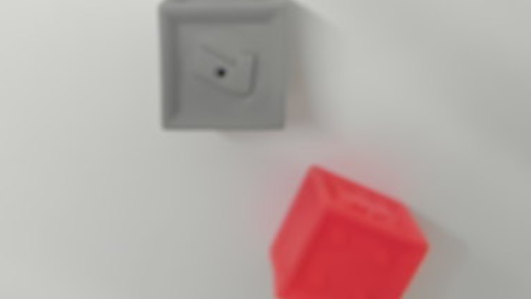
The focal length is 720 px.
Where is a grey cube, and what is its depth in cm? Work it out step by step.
Position in the image: (224, 40)
Edges: (162, 62), (285, 62)
Span in pixels = 285 - 162 = 123 px
Actual span: about 5.3 cm
Distance = focal length * actual span / span in pixels = 720 * 5.3 / 123 = 31.0 cm
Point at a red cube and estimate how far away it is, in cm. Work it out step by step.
Position in the image: (350, 247)
Edges: (282, 226), (410, 280)
Span in pixels = sqrt((410 - 282)^2 + (280 - 226)^2) = 139 px
Actual span: about 6.9 cm
Distance = focal length * actual span / span in pixels = 720 * 6.9 / 139 = 35.7 cm
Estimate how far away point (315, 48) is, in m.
0.358
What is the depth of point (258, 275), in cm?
39.1
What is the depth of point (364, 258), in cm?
33.0
